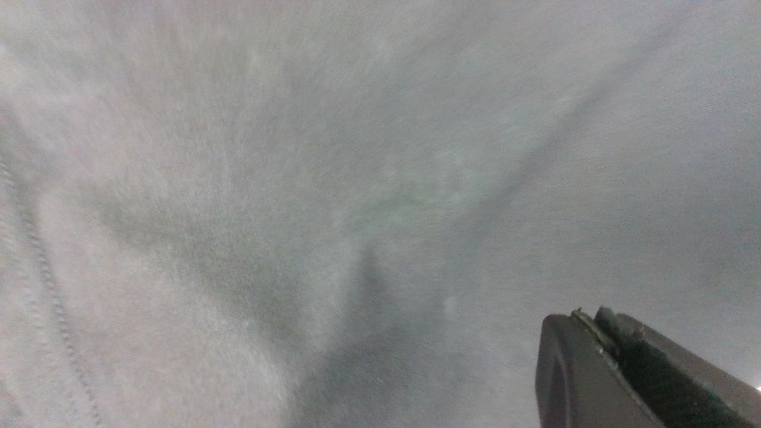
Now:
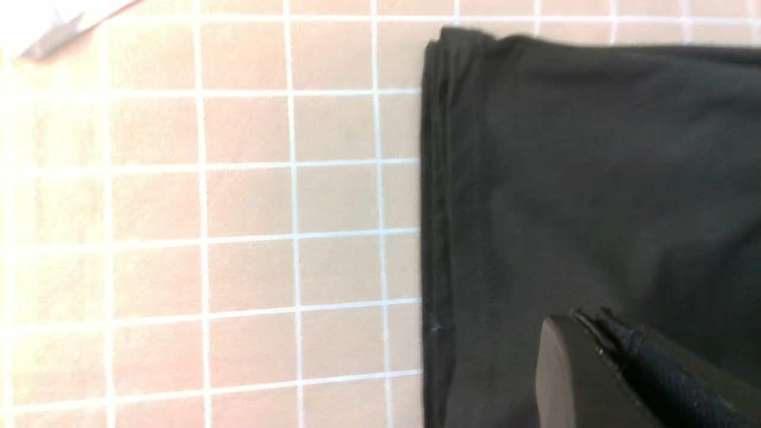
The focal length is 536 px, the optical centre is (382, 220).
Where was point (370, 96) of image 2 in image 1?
out of view
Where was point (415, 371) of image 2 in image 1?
out of view
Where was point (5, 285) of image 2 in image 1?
out of view
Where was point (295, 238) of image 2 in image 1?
out of view
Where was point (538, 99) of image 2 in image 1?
out of view
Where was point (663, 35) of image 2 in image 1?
out of view
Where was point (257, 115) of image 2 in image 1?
out of view
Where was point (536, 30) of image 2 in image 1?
out of view
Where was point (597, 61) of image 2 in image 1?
out of view
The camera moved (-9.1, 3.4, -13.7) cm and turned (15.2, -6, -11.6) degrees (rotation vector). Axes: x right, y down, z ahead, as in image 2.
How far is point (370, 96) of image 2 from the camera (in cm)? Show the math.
Same point in image 1: out of view, so can't triangulate
Depth by eye ≈ 30.5 cm
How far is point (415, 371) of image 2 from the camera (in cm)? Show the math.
Same point in image 1: out of view, so can't triangulate
Depth by eye ≈ 30.1 cm
